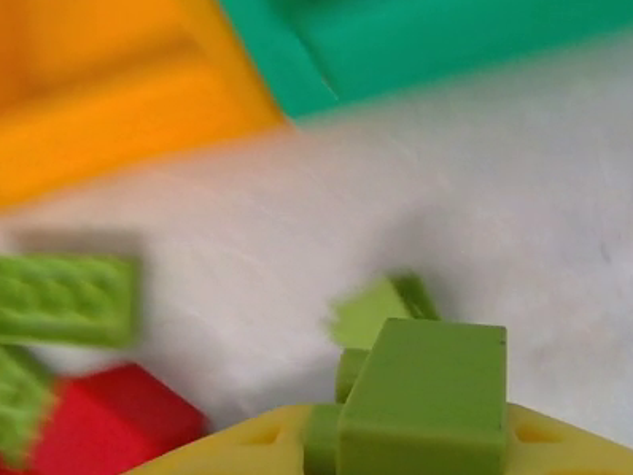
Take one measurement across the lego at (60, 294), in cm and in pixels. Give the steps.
Physical span: about 3.1 cm
Edge pixels: (59, 342), (62, 254)
Span in the image = sqrt((62 - 59)^2 + (342 - 254)^2) = 88 px
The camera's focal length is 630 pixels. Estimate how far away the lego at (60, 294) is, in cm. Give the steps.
Distance = focal length * physical span / span in the image = 630 * 3.1 / 88 = 22.2 cm
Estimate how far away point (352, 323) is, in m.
0.17
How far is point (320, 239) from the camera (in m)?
0.21
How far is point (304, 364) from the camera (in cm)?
20.7
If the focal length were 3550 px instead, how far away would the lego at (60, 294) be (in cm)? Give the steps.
Distance = focal length * physical span / span in the image = 3550 * 3.1 / 88 = 125.1 cm
